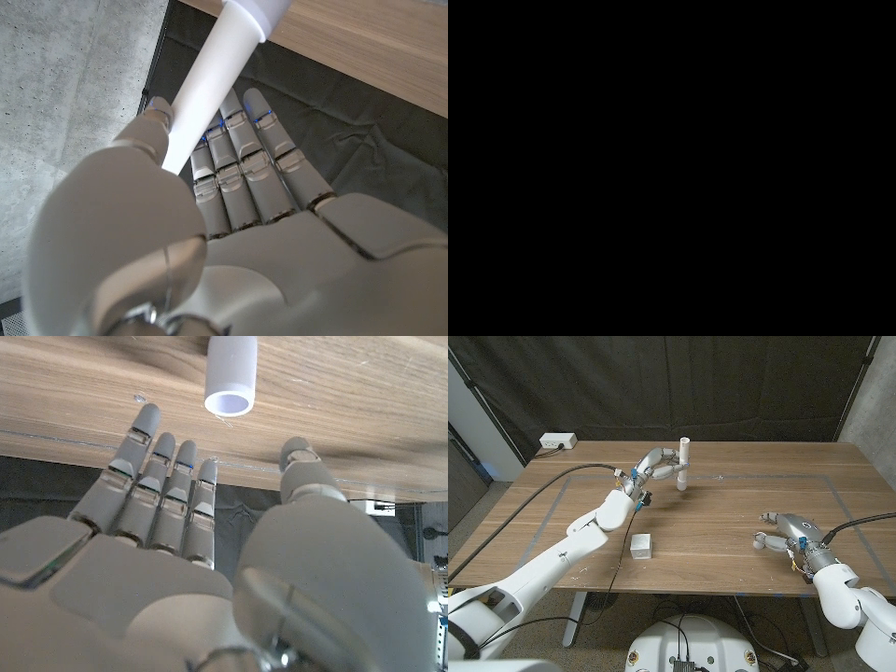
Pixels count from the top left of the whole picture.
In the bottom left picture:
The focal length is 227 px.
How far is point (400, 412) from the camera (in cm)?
22.8
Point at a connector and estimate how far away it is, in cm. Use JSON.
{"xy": [231, 368], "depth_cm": 13.6}
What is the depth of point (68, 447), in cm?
46.5
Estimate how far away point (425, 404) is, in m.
0.212
